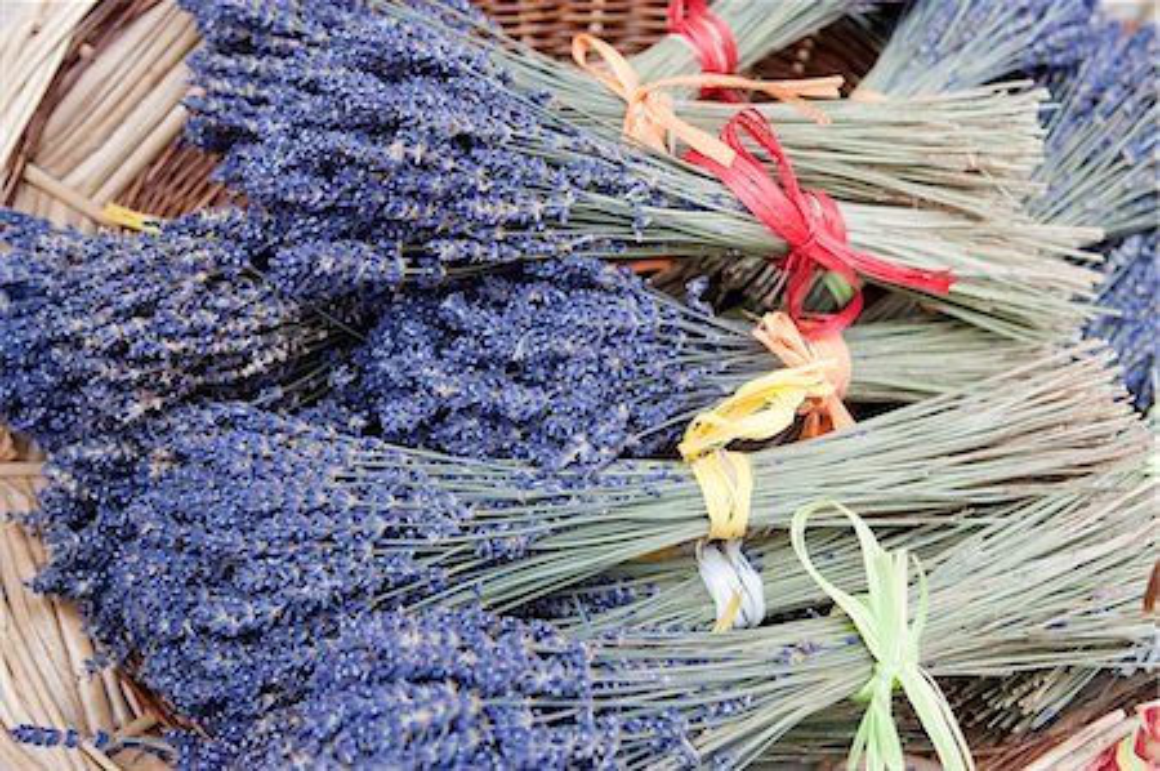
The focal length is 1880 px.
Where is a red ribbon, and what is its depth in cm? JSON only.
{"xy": [805, 228], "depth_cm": 61.3}
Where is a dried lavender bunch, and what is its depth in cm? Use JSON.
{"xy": [663, 493], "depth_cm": 57.3}
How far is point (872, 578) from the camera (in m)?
0.575
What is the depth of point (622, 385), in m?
0.581
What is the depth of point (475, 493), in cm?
55.7
